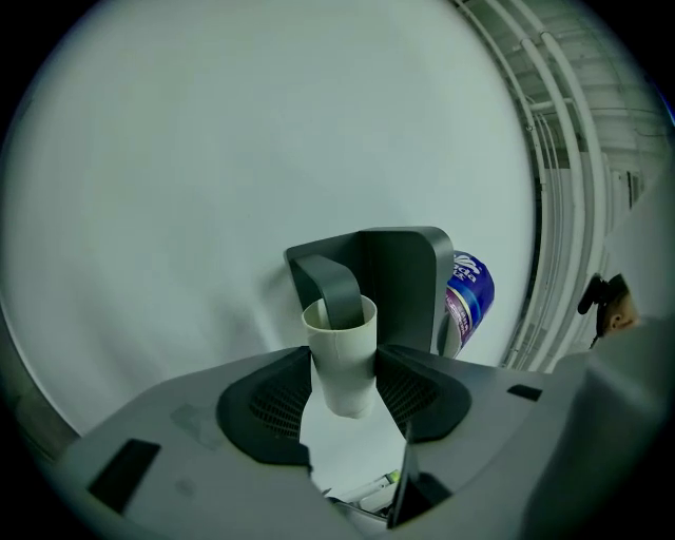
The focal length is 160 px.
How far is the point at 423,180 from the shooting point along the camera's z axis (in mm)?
188

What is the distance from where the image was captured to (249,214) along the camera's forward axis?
0.124 meters

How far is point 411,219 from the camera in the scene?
19.4 cm

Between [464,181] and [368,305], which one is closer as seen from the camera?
[368,305]

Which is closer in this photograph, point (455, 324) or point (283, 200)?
point (455, 324)

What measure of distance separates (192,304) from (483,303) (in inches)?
11.33

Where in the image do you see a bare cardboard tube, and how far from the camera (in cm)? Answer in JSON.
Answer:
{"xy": [343, 351], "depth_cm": 7.7}

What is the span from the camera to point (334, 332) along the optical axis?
0.074m

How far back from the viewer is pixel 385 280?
0.134 metres

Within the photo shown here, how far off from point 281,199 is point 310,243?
0.048m

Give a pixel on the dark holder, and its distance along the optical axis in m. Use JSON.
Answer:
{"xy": [401, 273], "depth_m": 0.113}

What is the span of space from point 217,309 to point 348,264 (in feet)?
0.446

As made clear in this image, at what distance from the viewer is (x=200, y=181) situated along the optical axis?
0.100 m

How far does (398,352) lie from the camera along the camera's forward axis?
0.075 m

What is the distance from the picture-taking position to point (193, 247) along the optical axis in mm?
109

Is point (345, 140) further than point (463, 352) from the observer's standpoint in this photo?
No

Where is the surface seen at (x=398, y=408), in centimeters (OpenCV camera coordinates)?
(3.1, 7.5, 6.7)

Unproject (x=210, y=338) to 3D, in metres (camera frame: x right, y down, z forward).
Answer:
(-0.133, 0.070, 0.129)

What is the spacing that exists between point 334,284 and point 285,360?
0.045 meters
